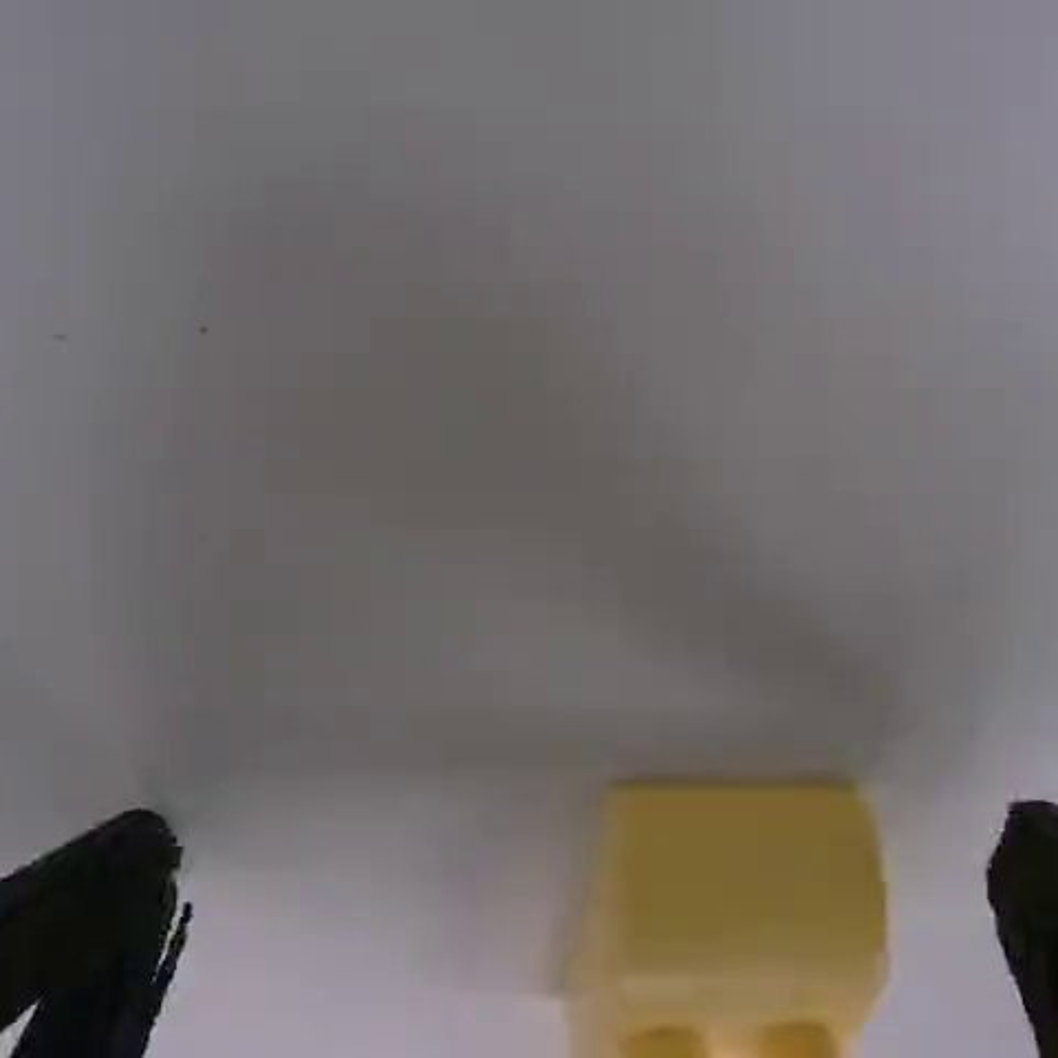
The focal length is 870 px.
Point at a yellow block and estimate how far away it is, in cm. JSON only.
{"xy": [737, 915], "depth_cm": 9.3}
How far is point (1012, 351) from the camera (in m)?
0.08
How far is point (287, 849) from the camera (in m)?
0.10
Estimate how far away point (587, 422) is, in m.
0.07
